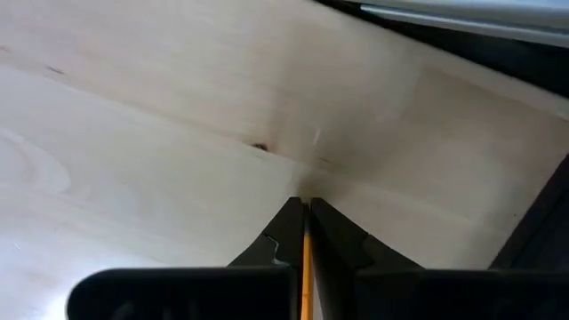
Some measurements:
The distance from the camera to the point at [326, 294] is 8.0 centimetres.
From the point at [421, 196] to the point at [348, 40] it is 6.6 centimetres.
Along the camera's viewing axis, the point at [354, 236] is 7.3 centimetres out.
The camera sees the point at [421, 196] at a depth of 11.4 centimetres.
